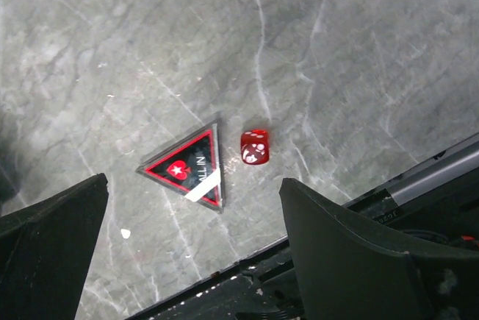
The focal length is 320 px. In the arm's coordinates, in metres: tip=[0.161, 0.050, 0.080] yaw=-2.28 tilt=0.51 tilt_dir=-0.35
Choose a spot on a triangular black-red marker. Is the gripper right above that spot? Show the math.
Triangular black-red marker: pixel (184, 167)
Spot straight below the gripper: (216, 132)
Offset right in the picture ≈ -0.021 m
Offset up in the picture ≈ -0.027 m
Picture right, in the arm's axes = (cos(yaw), sin(yaw)) = (cos(-2.28), sin(-2.28)) = (-0.651, -0.759)
Picture up, in the arm's axes = (-sin(yaw), cos(yaw)) = (0.759, -0.651)
Move = offset right × picture right + offset up × picture up = -0.021 × (-0.651, -0.759) + (-0.027) × (0.759, -0.651) = (-0.007, 0.034) m
Target = tip + move = (0.161, 0.050) + (-0.007, 0.034) = (0.154, 0.084) m
Length of the move = √((-0.007)² + 0.034²) = 0.035 m
Lined up (within 0.02 m)? 0.035 ≥ 0.02, so no
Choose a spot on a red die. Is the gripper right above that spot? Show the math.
Red die: pixel (254, 139)
Spot straight below the gripper: (216, 132)
Offset right in the picture ≈ 0.025 m
Offset up in the picture ≈ -0.001 m
Picture right, in the arm's axes = (cos(yaw), sin(yaw)) = (cos(-2.28), sin(-2.28)) = (-0.651, -0.759)
Picture up, in the arm's axes = (-sin(yaw), cos(yaw)) = (0.759, -0.651)
Move = offset right × picture right + offset up × picture up = 0.025 × (-0.651, -0.759) + (-0.001) × (0.759, -0.651) = (-0.017, -0.018) m
Target = tip + move = (0.161, 0.050) + (-0.017, -0.018) = (0.144, 0.032) m
Length of the move = √((-0.017)² + (-0.018)²) = 0.025 m
Lined up (within 0.02 m)? 0.025 ≥ 0.02, so no
